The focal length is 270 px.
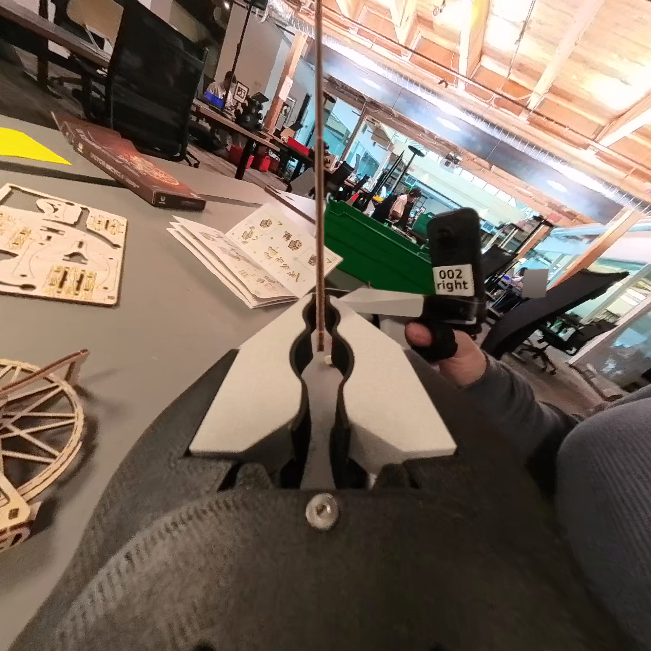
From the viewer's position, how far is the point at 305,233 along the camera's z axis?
0.408 m

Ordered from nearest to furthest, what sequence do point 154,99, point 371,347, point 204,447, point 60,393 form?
point 204,447 → point 371,347 → point 60,393 → point 154,99

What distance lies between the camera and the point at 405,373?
8.6cm

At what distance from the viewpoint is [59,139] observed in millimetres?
390

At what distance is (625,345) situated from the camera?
195.88 inches

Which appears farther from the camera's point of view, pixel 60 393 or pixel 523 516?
pixel 60 393

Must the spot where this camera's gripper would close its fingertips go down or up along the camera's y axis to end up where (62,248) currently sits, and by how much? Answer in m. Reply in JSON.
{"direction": "up", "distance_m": 0.048}

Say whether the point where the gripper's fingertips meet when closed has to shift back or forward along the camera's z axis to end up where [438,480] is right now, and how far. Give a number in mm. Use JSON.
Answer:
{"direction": "back", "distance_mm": 93}

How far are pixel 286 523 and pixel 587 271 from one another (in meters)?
1.604

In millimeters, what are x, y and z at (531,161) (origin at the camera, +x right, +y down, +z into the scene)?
(3766, -2999, 4986)

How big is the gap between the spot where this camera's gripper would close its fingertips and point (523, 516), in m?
0.118

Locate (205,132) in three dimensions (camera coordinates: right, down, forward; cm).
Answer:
(-132.7, -213.5, 301.5)

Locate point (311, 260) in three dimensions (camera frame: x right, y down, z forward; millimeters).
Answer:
(-20, -93, 391)

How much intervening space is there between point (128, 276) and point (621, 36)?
5.461m

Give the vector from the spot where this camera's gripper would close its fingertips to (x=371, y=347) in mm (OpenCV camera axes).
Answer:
(16, 23, -55)

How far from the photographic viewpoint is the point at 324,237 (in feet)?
1.753

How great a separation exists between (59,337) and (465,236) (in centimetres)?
31.0

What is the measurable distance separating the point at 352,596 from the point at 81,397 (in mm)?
171

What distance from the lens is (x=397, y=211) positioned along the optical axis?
14.802ft

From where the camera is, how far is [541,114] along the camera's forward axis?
4.288 metres

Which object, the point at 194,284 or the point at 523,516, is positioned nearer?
the point at 523,516

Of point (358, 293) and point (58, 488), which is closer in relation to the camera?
point (58, 488)

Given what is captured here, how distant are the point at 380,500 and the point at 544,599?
2.6cm

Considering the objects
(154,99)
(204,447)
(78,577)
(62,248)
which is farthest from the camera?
(154,99)

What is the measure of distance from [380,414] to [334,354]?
1.67 inches

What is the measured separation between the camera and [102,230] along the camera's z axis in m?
0.268

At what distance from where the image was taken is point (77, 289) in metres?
0.197
